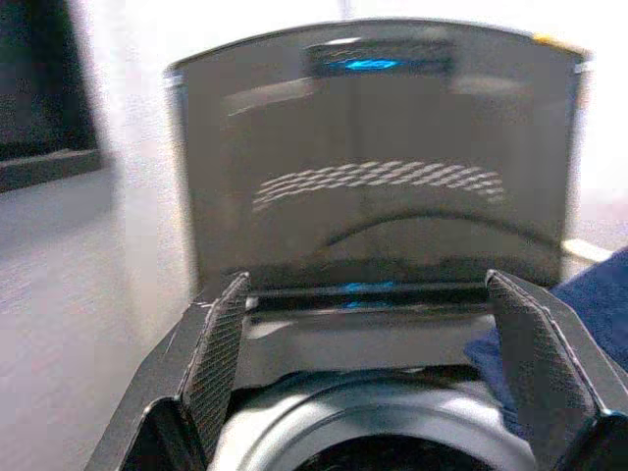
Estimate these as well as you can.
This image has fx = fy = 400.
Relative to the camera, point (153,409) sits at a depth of 6.5 centimetres.
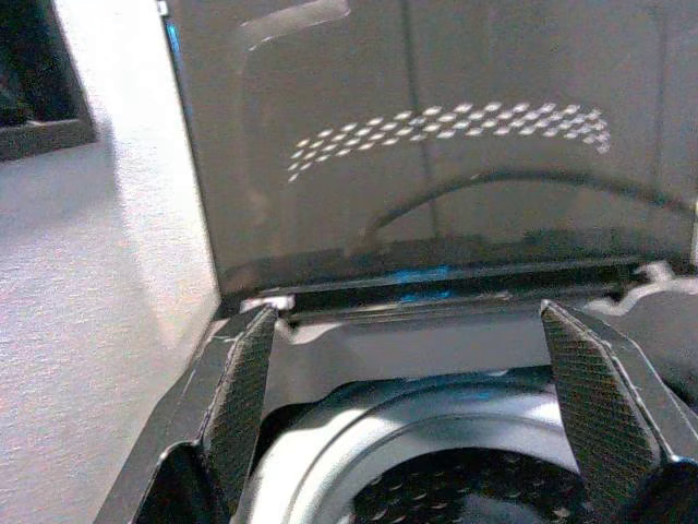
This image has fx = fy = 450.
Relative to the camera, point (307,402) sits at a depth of 46.3 centimetres.
